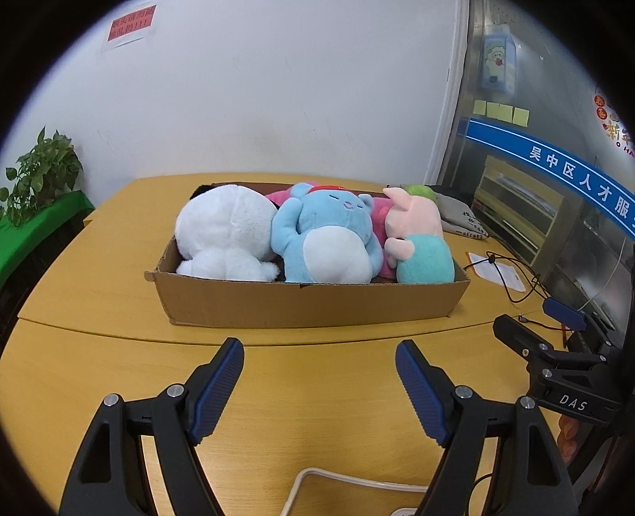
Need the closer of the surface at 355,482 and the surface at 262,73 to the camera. the surface at 355,482
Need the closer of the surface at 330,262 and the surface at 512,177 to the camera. the surface at 330,262
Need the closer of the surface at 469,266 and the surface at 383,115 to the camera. the surface at 469,266
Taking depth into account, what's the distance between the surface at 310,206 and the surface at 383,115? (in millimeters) 785 mm
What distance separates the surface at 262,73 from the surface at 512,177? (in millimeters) 1017 mm
